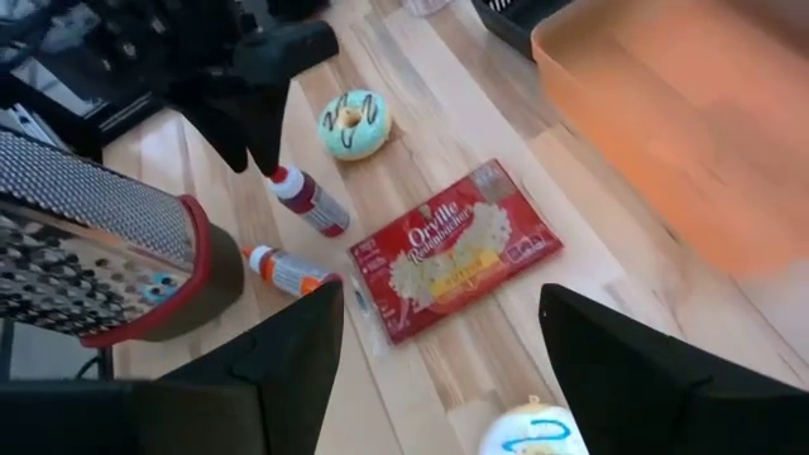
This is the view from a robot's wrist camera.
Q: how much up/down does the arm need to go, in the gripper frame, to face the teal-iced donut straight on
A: up: 1.2 cm
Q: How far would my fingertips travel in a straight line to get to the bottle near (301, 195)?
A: 26.6 cm
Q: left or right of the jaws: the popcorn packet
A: right
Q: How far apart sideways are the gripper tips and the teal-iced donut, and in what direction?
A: left: 6.4 cm
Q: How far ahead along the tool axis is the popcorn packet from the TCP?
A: 23.3 cm
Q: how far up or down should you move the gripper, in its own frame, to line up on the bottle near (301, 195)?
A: down: 4.1 cm
